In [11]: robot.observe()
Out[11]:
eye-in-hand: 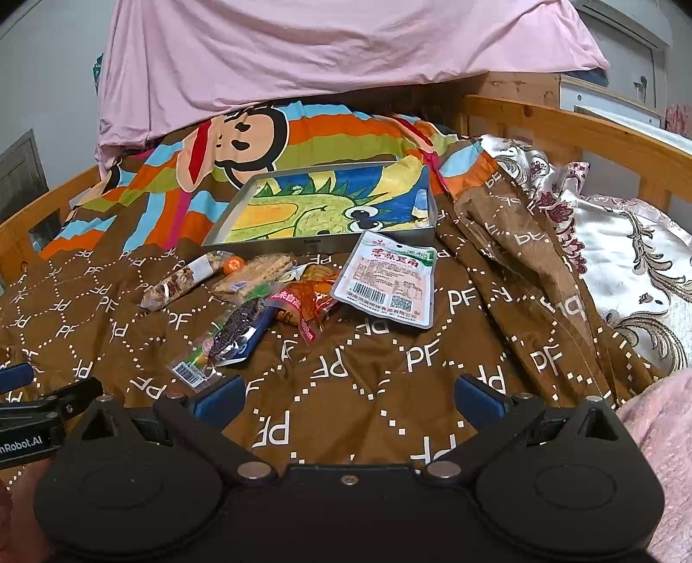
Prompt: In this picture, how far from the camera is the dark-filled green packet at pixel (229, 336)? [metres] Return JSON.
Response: {"answer_m": 0.300}

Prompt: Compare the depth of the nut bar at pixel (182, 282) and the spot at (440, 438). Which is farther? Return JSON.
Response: {"answer": "nut bar at pixel (182, 282)"}

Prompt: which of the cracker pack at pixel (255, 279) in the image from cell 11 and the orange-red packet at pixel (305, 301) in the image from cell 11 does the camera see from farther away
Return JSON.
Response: {"answer": "cracker pack"}

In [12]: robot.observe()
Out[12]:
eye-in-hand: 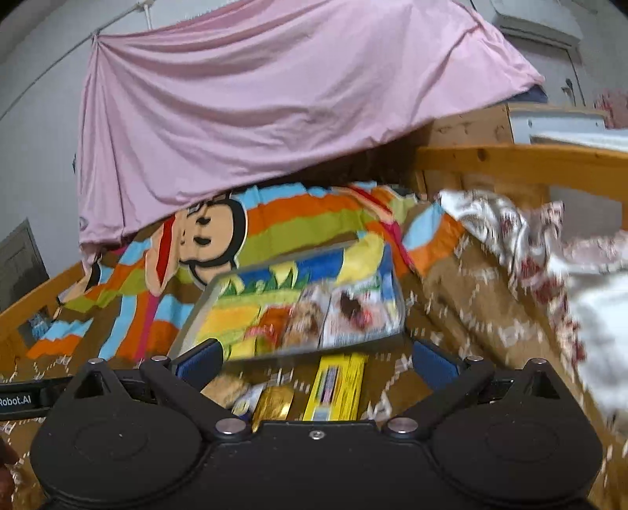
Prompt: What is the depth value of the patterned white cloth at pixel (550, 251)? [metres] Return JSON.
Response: {"answer_m": 0.204}

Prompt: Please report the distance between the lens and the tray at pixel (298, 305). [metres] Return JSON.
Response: {"answer_m": 0.415}

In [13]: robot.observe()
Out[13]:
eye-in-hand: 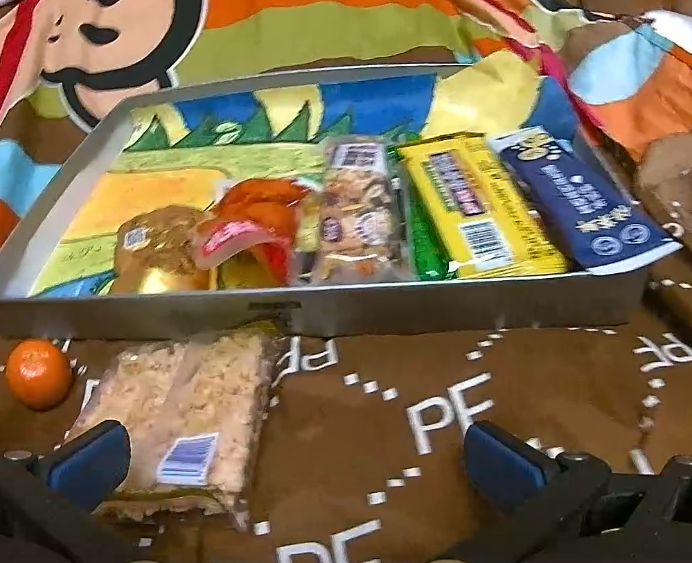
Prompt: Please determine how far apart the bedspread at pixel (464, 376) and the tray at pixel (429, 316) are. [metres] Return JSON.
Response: {"answer_m": 0.032}

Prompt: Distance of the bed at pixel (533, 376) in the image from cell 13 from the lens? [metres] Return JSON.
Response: {"answer_m": 0.180}

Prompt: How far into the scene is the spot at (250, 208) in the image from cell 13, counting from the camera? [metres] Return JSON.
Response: {"answer_m": 0.256}

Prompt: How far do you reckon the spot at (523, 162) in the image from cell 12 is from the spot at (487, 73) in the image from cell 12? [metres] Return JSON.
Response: {"answer_m": 0.382}

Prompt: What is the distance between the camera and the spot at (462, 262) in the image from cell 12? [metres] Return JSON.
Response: {"answer_m": 0.370}

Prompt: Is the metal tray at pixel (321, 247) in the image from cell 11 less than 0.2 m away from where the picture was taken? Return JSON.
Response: {"answer": false}

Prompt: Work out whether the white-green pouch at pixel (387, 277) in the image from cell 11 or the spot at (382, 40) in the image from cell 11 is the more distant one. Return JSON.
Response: {"answer": "spot at (382, 40) in the image from cell 11"}

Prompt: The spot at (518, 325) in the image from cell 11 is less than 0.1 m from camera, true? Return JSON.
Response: {"answer": false}

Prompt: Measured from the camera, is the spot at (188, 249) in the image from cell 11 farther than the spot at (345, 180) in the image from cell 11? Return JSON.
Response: {"answer": false}

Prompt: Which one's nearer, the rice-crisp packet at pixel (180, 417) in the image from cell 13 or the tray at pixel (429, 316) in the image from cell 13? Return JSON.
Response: {"answer": "rice-crisp packet"}

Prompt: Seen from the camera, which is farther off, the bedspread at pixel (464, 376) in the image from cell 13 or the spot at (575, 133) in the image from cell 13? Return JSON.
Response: {"answer": "spot at (575, 133) in the image from cell 13"}

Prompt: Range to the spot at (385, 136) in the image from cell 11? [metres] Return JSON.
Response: {"answer_m": 0.677}

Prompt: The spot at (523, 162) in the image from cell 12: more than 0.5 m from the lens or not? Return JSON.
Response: {"answer": false}

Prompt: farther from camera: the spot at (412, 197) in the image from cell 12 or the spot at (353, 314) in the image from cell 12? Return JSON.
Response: {"answer": "spot at (412, 197) in the image from cell 12"}

